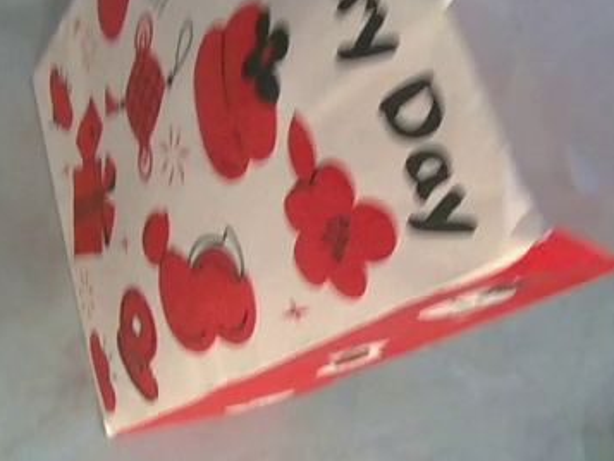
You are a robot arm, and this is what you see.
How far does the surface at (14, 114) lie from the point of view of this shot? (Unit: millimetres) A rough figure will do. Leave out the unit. 383
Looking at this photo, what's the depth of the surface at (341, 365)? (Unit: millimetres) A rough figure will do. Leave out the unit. 286
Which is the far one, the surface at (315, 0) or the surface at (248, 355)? surface at (248, 355)
